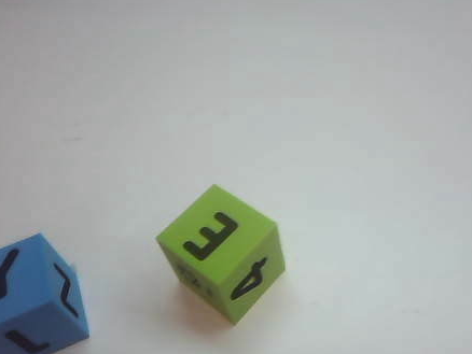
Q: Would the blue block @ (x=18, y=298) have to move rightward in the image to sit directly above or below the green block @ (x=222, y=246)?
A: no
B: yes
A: B
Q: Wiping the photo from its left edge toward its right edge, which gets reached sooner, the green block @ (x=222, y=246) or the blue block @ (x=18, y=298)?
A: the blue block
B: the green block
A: A
